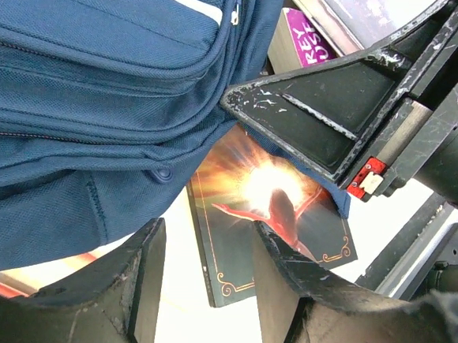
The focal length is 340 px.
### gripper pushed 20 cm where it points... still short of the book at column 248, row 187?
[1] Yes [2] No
2

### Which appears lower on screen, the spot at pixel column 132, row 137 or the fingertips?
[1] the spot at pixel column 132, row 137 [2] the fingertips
2

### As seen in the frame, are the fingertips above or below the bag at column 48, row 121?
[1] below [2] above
1

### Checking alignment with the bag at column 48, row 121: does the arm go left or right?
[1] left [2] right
1

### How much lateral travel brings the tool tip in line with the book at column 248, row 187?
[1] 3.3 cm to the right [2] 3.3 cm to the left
1

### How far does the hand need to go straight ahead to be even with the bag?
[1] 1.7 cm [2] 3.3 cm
2

